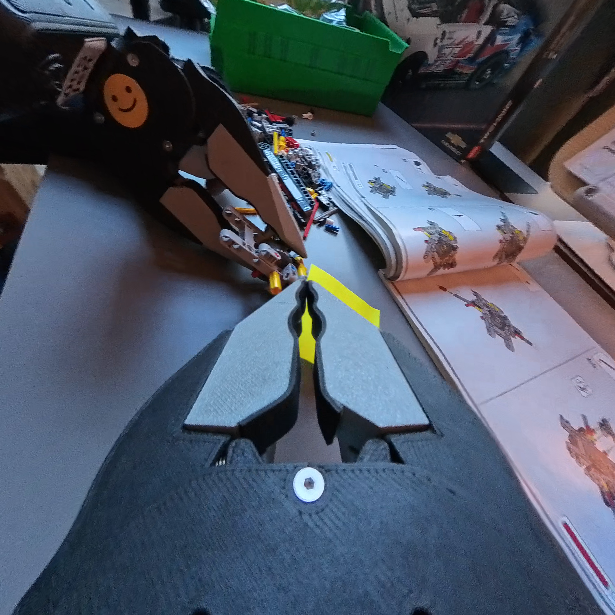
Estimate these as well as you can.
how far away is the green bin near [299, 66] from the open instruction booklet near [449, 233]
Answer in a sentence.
I get 36.6 cm.
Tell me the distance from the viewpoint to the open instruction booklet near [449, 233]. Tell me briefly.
24.5 cm or so.
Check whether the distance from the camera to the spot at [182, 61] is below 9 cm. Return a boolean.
false
